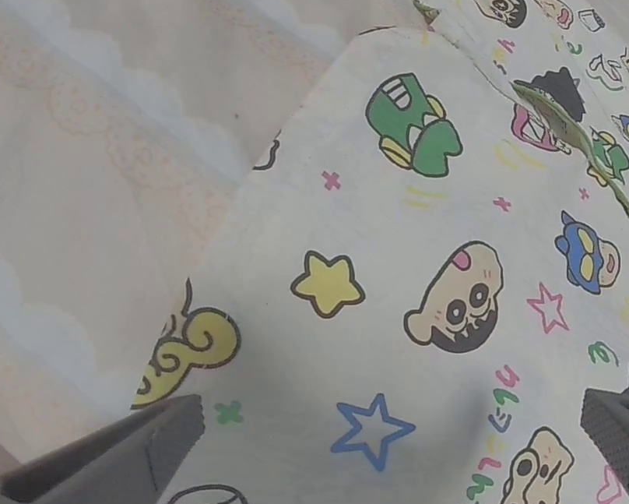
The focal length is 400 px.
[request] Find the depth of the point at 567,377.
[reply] 15.2 cm
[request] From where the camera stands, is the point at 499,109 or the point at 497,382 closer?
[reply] the point at 497,382
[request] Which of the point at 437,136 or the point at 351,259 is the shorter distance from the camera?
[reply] the point at 351,259
